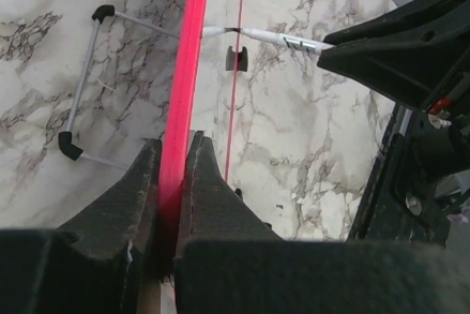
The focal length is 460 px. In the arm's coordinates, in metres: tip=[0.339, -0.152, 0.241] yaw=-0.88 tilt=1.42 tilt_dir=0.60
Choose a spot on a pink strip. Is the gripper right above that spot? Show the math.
Pink strip: pixel (195, 9)
Spot straight below the gripper: (14, 258)
Gap right in the picture ≈ -0.013 m (measured in the arm's xy plane; from this camera angle, the point appears right of the landing spot)
Gap up in the picture ≈ 0.029 m
Picture right, in the arm's axes = (cos(yaw), sin(yaw)) = (cos(-0.88), sin(-0.88)) = (0.637, -0.771)
Picture up, in the arm's axes = (-sin(yaw), cos(yaw)) = (0.771, 0.637)
Move = gap right * picture right + gap up * picture up = -0.013 * (0.637, -0.771) + 0.029 * (0.771, 0.637) = (0.014, 0.028) m
Goal = tip + move = (0.339, -0.152) + (0.014, 0.028) = (0.353, -0.124) m
Distance to move = sqrt(0.014^2 + 0.028^2) = 0.031 m
Lined up (within 0.02 m)? 0.031 >= 0.02, so no
